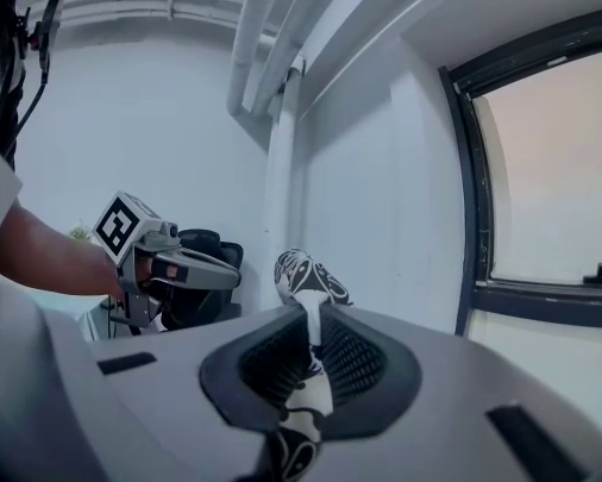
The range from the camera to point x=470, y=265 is 45.1 centimetres.
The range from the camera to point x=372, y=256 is 56.7 centimetres.
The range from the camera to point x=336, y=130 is 76.3 centimetres.
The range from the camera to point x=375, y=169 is 54.7 centimetres.
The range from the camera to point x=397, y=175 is 46.3 centimetres.
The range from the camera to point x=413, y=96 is 36.1 centimetres.
